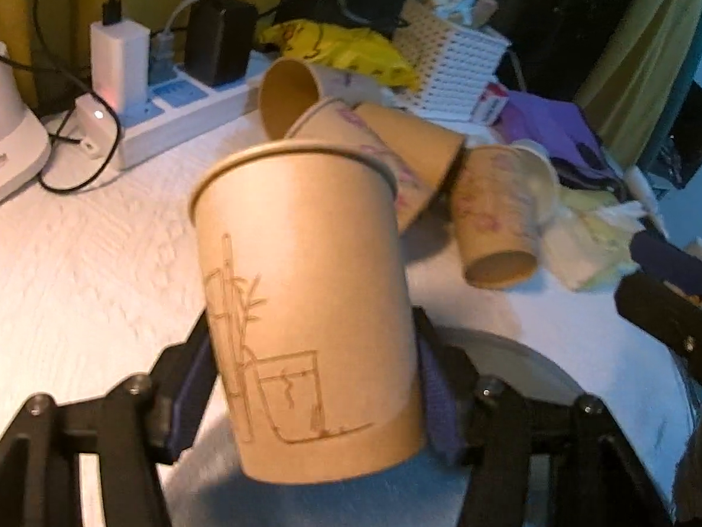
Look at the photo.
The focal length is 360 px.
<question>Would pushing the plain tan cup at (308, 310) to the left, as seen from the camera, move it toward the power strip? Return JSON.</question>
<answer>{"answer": "yes"}</answer>
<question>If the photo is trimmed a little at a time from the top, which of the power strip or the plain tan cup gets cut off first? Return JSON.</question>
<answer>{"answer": "the power strip"}</answer>
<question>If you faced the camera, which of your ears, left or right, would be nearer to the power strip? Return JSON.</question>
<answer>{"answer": "right"}</answer>
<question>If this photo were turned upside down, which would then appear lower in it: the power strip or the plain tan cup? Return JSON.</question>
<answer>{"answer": "the power strip"}</answer>
